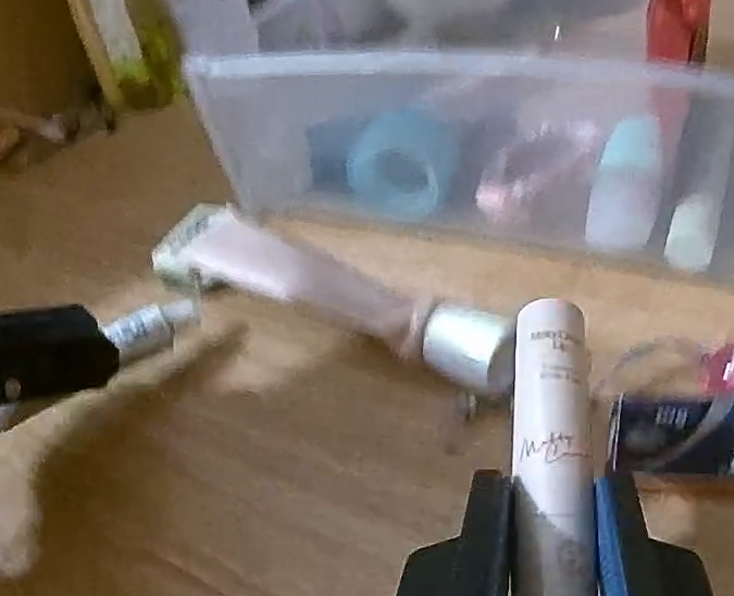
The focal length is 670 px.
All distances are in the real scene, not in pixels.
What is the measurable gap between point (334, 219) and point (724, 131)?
162 millimetres

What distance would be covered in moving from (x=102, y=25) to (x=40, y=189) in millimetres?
117

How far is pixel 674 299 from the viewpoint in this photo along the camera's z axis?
0.195m

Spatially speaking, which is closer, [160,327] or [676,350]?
[676,350]

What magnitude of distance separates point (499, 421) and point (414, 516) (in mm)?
36

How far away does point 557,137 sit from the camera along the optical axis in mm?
188

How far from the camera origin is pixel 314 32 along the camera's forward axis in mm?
297

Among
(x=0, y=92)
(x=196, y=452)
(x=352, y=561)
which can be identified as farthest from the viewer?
(x=0, y=92)

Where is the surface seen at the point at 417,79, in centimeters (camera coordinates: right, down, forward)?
(1.3, -6.7, 19.9)

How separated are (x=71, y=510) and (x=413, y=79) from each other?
17.7cm

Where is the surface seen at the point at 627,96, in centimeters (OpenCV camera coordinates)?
(6.7, -5.5, 16.4)

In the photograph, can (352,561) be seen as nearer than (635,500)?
No

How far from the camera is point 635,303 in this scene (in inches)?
7.81

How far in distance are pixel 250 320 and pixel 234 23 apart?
22.8 cm

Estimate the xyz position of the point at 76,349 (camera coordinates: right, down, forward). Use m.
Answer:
(-0.093, 0.015, 0.198)

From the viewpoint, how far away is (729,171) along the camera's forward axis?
0.533 ft

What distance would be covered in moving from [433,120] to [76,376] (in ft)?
0.455

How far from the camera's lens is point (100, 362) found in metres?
0.206

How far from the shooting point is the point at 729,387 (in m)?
0.161

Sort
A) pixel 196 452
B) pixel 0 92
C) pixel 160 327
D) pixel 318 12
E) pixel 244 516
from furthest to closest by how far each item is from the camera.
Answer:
pixel 0 92 > pixel 318 12 > pixel 160 327 > pixel 196 452 > pixel 244 516

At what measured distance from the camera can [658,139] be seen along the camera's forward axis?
16.8 centimetres

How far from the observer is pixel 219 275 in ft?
0.787
